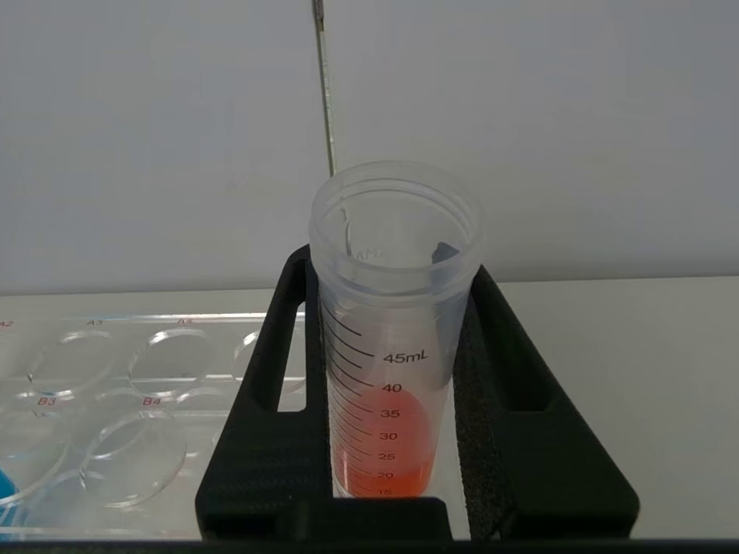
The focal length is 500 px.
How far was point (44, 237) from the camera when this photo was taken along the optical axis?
0.296m

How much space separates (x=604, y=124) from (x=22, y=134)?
1.005ft

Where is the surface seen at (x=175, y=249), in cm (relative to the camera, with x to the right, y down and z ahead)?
(-12.0, -1.7, 29.9)

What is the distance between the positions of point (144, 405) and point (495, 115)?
232 millimetres

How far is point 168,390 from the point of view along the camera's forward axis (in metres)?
0.256

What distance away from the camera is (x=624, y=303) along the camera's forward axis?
0.314 meters

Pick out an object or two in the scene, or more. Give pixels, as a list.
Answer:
- orange-filled test tube [389,362]

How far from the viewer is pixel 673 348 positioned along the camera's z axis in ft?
0.928

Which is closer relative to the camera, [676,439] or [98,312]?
[676,439]

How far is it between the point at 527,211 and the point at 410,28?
0.125 m

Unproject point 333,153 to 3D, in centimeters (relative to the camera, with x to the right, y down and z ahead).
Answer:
(-2.0, -6.6, 26.6)

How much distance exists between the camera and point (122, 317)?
29.7 cm

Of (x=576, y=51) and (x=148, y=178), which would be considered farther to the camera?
(x=148, y=178)

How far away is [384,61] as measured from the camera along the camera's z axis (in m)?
0.236

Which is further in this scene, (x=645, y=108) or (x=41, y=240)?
(x=41, y=240)

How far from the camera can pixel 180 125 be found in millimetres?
251

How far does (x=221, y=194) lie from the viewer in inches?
10.89

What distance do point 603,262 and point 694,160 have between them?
0.251ft
